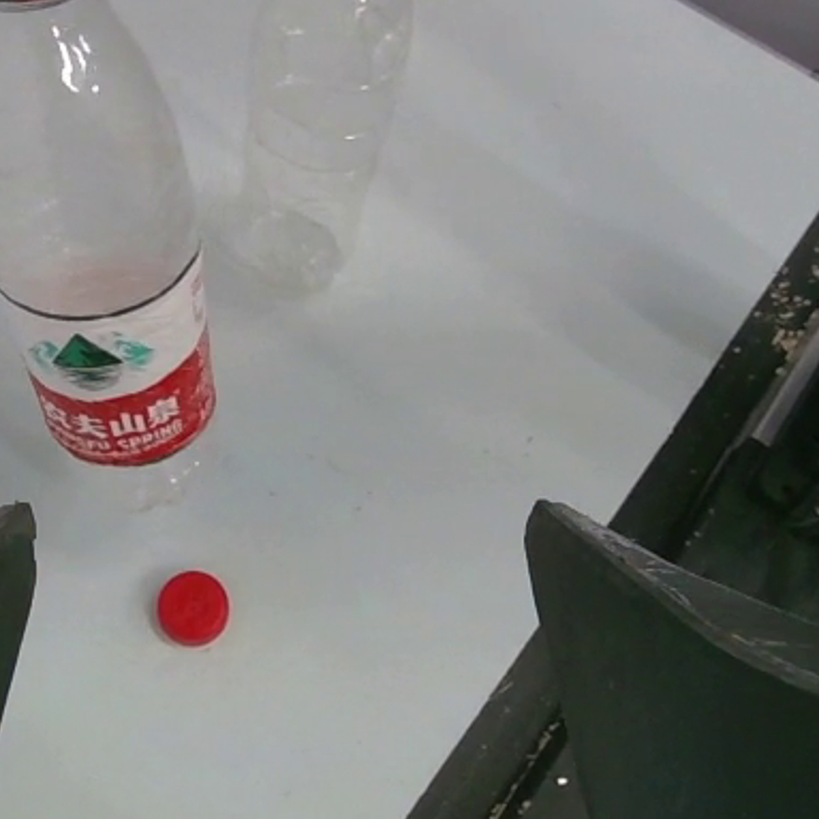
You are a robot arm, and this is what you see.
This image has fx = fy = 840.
[request] Is the round red plastic cap at <191, 606>'s width under 0.55 inches?
[reply] No.
[request] Between the round red plastic cap at <191, 606> and the short bottle at <78, 195>, what's closest to the camera?
[reply] The nearer one is the short bottle.
